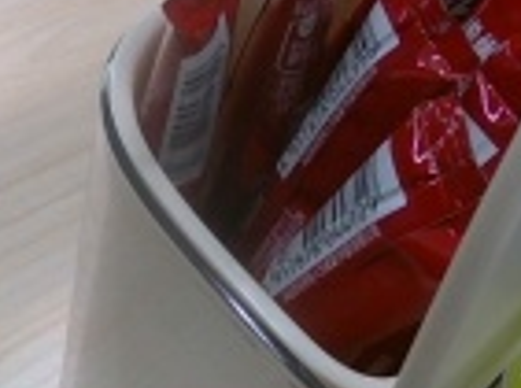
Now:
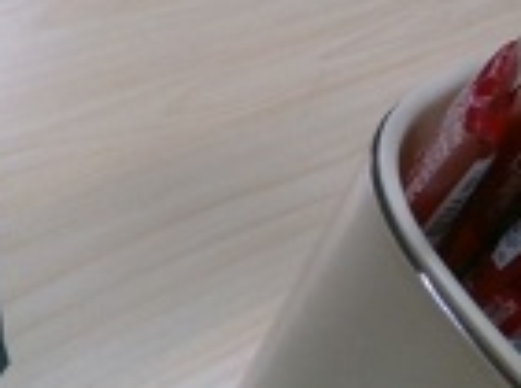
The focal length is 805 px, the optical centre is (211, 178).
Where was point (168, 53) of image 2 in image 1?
out of view
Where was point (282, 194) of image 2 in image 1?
hidden
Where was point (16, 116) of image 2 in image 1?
out of view
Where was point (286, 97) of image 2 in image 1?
hidden
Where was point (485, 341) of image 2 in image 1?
[207, 253]
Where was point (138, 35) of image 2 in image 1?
out of view
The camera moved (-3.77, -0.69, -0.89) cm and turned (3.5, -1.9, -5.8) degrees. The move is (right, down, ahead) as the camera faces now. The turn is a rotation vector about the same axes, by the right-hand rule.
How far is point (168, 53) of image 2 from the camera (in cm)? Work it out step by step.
In image 1: out of view, so can't triangulate
Estimated depth ≈ 36.4 cm
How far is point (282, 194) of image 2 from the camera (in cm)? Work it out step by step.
In image 1: hidden, so can't triangulate
Estimated depth ≈ 32.3 cm
